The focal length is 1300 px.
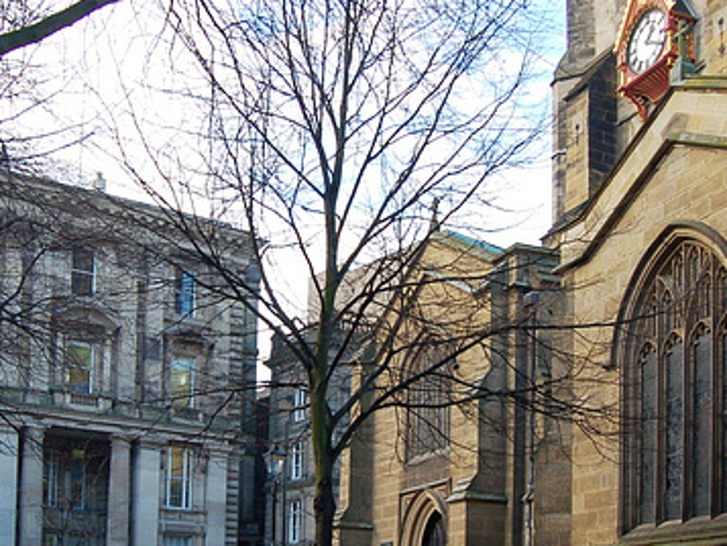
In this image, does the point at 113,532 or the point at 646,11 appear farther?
the point at 113,532

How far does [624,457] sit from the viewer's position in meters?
18.9

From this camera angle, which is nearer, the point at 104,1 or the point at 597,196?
the point at 104,1

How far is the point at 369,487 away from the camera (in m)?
36.7

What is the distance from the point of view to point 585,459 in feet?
64.7

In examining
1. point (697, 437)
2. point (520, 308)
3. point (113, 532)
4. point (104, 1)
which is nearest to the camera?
point (104, 1)

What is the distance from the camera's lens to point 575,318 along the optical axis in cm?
2027

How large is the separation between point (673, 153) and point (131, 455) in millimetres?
40562

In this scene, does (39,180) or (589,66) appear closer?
(39,180)

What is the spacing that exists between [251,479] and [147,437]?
1701cm

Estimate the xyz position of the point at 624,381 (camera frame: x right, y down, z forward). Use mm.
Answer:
(3784, 1584, 19119)

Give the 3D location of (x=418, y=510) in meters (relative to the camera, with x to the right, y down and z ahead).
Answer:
(1.43, 6.20, 34.18)

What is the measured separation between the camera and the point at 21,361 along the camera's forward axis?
68.2ft

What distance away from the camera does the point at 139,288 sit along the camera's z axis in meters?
16.9

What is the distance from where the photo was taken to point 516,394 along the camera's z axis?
1711cm

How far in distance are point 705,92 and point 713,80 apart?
0.20 metres

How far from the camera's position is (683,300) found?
712 inches

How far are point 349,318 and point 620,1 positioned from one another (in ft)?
83.1

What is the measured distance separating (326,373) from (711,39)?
21.7 meters

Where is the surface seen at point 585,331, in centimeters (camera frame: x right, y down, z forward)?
(342, 90, 2028)

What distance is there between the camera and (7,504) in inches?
1986

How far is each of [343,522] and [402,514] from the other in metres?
2.25

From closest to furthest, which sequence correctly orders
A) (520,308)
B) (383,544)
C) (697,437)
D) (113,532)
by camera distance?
(697,437) < (520,308) < (383,544) < (113,532)
